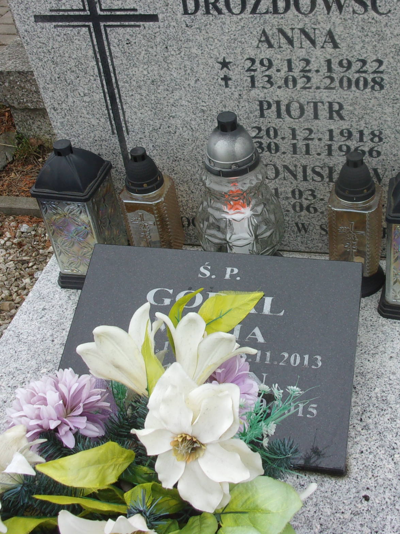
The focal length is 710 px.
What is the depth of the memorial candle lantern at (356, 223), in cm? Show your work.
Endpoints: (355, 150), (362, 297)
Physical size ≈ 28.0 cm
Size in the image = √((362 − 355)² + (297 − 150)²) = 147 px
Distance = focal length × physical size ÷ size in the image = 710 × 28.0 ÷ 147 = 135.2 cm
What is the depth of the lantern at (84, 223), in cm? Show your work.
Endpoints: (59, 140), (80, 288)
Physical size ≈ 30.4 cm
Size in the image = √((80 − 59)² + (288 − 140)²) = 149 px
Distance = focal length × physical size ÷ size in the image = 710 × 30.4 ÷ 149 = 144.9 cm
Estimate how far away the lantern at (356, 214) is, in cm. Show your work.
Endpoints: (356, 149), (361, 296)
Physical size ≈ 27.9 cm
Size in the image = √((361 − 356)² + (296 − 149)²) = 147 px
Distance = focal length × physical size ÷ size in the image = 710 × 27.9 ÷ 147 = 134.8 cm
